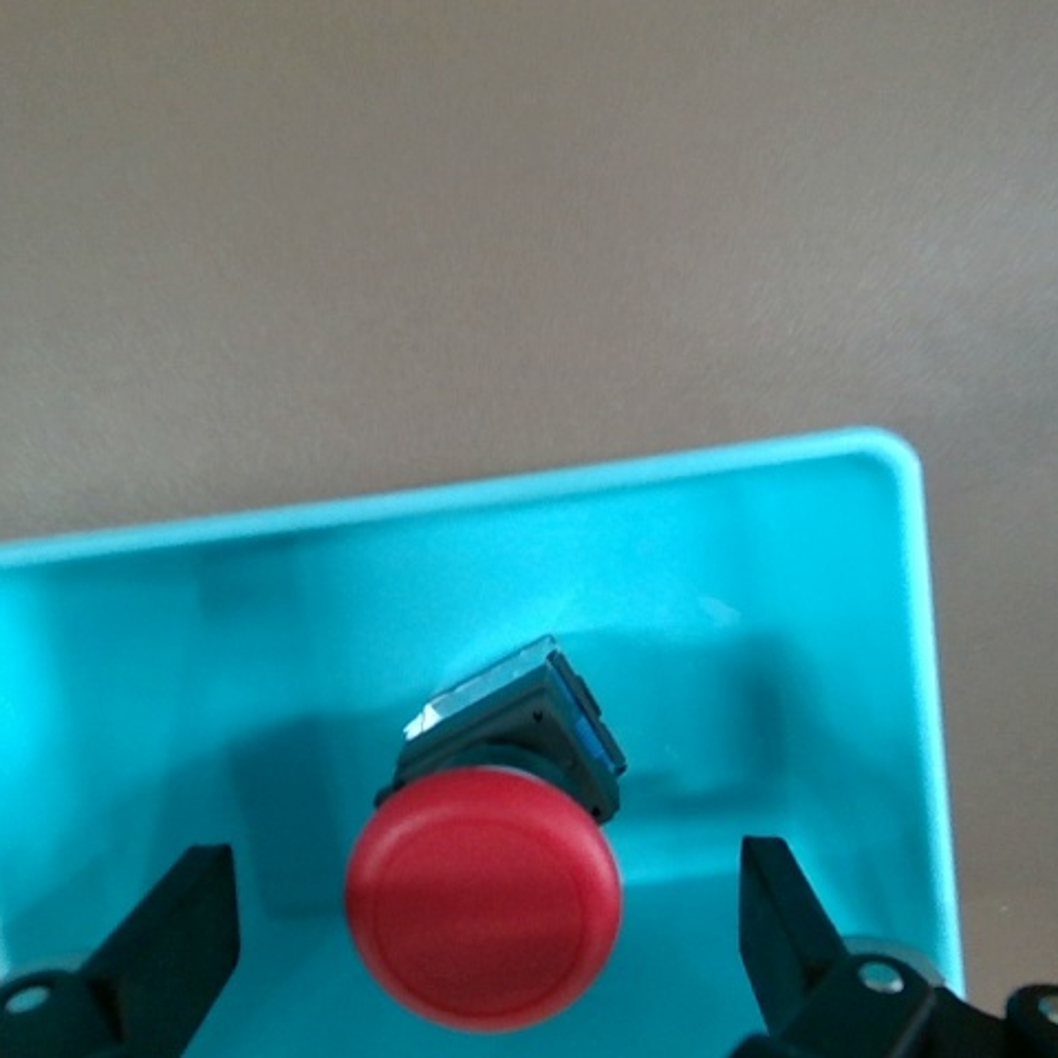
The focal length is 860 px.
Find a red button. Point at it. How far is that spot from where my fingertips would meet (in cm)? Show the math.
Where the fingertips would meet: at (493, 861), depth ≈ 16.4 cm
Red button: at (483, 893), depth ≈ 11.3 cm
Forward = object depth - fingertip depth = 11.3 - 16.4 = -5.1 cm
Right of the fingertips ≈ 0.2 cm
Down from the fingertips ≈ -1.5 cm
Distance = sqrt(forward^2 + right^2 + down^2) = sqrt((-5.1)^2 + 0.2^2 + (-1.5)^2) = 5.3 cm
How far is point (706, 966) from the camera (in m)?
0.170
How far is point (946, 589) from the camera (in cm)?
18.7
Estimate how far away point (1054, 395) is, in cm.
18.1
